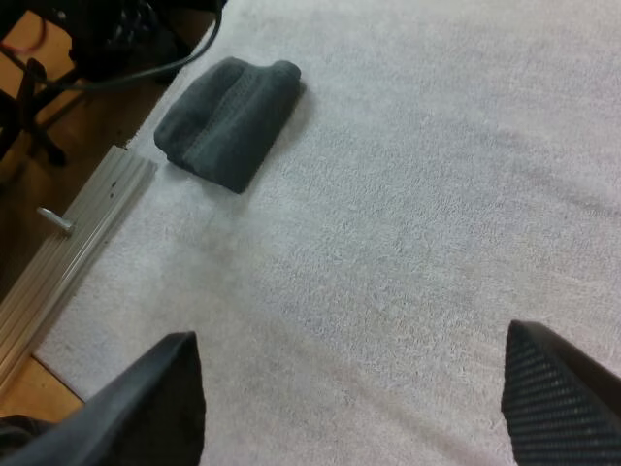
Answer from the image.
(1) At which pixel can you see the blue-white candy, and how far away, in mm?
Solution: I don't see the blue-white candy anywhere in the frame.
(2) Along the viewing direction, how far away is the folded towel? [mm] Tell me briefly.
Solution: Around 625mm.
(3) What distance is pixel (326, 400) from the camera at? [mm] Tell me briefly.
Solution: 493mm.
